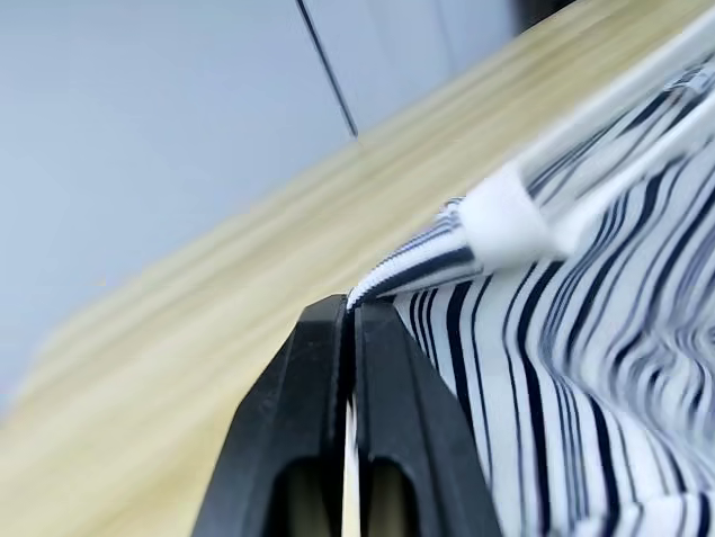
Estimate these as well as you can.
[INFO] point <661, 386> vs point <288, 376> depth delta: 0.103 m.
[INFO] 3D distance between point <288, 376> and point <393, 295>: 0.032 m.
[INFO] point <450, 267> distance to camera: 0.078 m.
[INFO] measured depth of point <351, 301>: 0.080 m.
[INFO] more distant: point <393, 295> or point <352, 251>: Point <352, 251>.
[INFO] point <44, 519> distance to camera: 0.277 m.
